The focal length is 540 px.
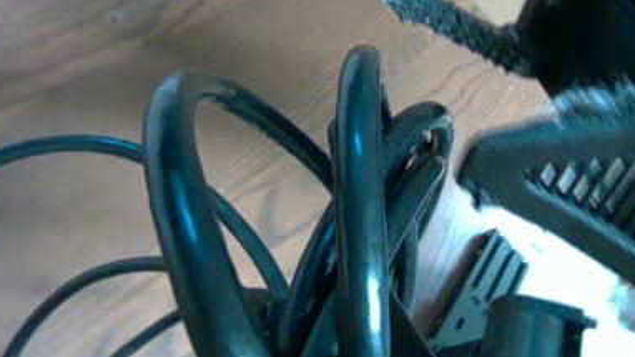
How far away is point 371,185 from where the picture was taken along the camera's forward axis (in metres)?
0.08

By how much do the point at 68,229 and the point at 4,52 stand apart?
0.16 m

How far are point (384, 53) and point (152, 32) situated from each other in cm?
30.5

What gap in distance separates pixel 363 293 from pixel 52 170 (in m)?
0.41

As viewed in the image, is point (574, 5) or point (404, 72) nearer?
point (574, 5)

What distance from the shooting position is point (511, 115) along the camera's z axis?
0.79 meters

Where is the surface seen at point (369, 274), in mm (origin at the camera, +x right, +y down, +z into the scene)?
(7, 14, 78)

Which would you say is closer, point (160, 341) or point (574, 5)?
point (574, 5)

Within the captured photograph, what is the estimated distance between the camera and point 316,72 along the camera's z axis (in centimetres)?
61.9

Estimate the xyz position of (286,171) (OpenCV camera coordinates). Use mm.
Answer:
(-30, -7, 539)

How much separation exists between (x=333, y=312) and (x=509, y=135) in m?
0.06

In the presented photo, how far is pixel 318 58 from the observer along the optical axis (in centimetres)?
62.8

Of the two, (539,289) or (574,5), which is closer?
(574,5)

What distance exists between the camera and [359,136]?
0.279 feet

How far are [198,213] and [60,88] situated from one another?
0.45m

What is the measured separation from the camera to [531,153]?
0.384ft

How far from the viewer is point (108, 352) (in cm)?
39.8

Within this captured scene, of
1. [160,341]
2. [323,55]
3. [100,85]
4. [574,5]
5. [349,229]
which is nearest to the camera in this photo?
[349,229]

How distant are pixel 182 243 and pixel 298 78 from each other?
547 mm

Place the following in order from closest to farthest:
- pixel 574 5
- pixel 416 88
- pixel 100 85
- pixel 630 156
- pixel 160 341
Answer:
pixel 630 156 → pixel 574 5 → pixel 160 341 → pixel 100 85 → pixel 416 88

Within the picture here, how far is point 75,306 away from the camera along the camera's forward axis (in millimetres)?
399

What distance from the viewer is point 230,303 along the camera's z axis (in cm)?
6.4

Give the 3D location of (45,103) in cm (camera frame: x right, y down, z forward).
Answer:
(-22.5, -6.2, 44.5)
